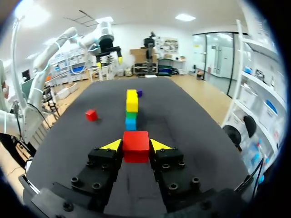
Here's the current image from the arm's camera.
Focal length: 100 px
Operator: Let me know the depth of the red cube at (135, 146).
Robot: 9.5 cm.
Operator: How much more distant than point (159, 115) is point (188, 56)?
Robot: 366.5 cm.
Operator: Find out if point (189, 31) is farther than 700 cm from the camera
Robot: No.
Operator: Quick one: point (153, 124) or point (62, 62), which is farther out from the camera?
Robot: Point (62, 62).
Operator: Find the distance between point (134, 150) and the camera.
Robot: 9.1 cm.
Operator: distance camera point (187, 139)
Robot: 24.2 cm.
